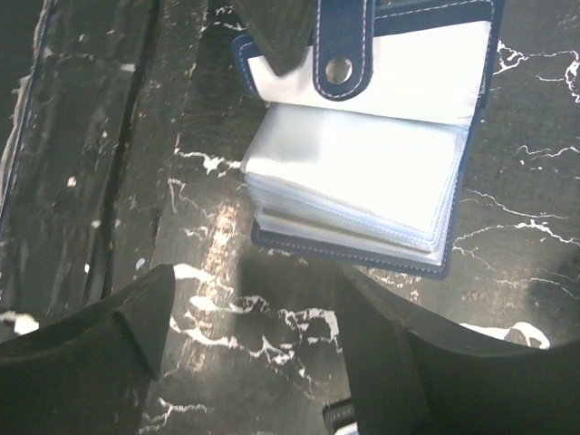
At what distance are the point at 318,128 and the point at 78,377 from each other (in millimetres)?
158

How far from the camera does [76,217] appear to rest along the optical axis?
22.6 cm

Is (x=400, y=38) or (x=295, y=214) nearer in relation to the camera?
(x=400, y=38)

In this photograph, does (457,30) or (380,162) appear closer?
(457,30)

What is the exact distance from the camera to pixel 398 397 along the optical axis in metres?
0.084

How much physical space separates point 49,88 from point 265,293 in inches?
7.14

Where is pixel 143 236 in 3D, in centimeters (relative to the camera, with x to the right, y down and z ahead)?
(-8.6, 1.1, 22.4)

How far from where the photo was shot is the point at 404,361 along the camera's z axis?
0.261 feet

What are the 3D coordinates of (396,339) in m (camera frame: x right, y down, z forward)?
(0.022, 0.025, 0.084)

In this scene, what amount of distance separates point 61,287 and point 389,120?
207mm

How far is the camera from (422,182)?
193 millimetres

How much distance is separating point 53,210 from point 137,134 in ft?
0.225

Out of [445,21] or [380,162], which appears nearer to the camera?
[445,21]

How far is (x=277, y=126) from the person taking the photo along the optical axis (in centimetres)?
20.1

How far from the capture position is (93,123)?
0.229 m

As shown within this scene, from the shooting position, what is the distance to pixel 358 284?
0.383ft

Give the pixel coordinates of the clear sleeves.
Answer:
[357,181]

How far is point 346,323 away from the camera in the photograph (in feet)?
0.424
